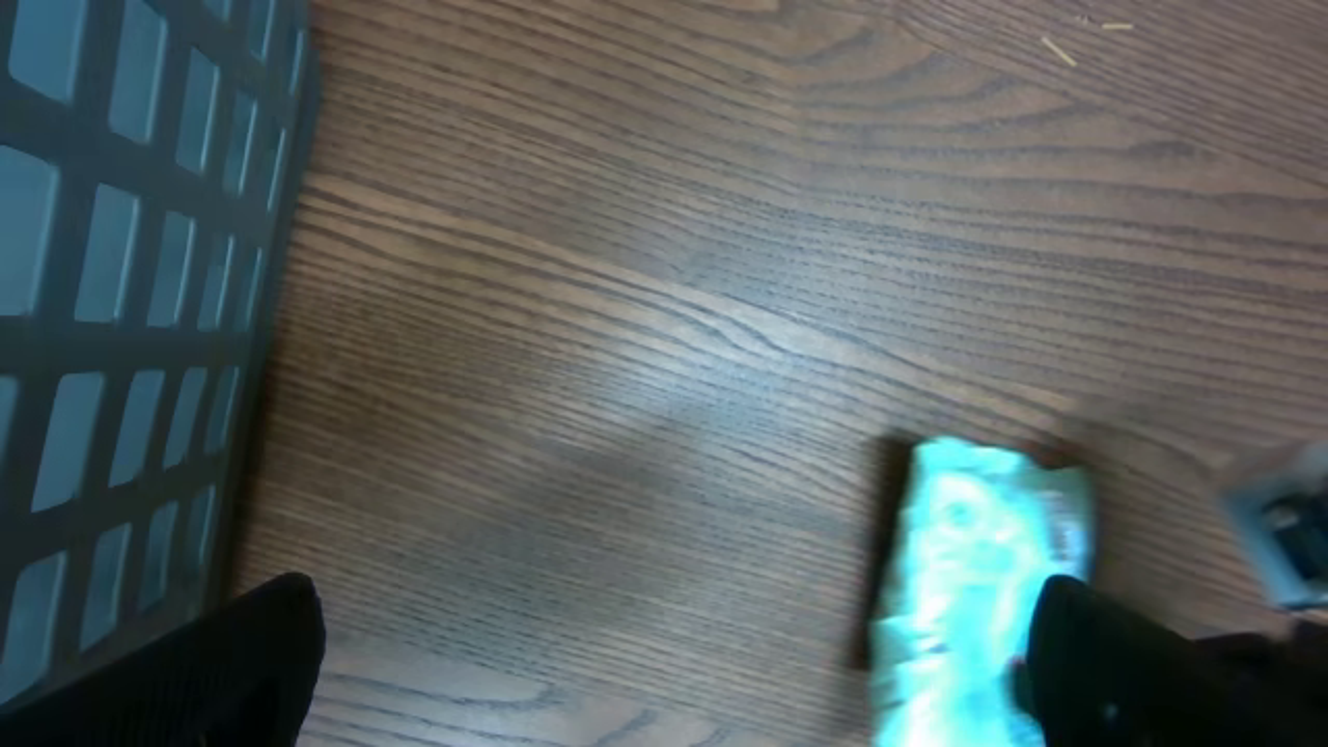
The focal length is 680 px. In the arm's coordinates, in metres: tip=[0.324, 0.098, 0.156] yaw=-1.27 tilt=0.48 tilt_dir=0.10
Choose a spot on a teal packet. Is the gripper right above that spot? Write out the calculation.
Teal packet: at (992, 511)
Where the gripper would land: (618, 467)
Error right in the picture ≈ 0.136 m
Error up in the picture ≈ -0.013 m
Picture right, in the arm's axes = (cos(yaw), sin(yaw)) = (cos(-1.27), sin(-1.27)) = (0.296, -0.955)
Picture up, in the arm's axes = (-sin(yaw), cos(yaw)) = (0.955, 0.296)
Move = error right · picture right + error up · picture up = 0.136 · (0.296, -0.955) + (-0.013) · (0.955, 0.296) = (0.028, -0.134) m
New position = tip + move = (0.324, 0.098) + (0.028, -0.134) = (0.352, -0.036) m
Distance to move = √(0.028² + (-0.134)²) = 0.137 m
Lined up (within 0.02 m)? 0.137 ≥ 0.02, so no
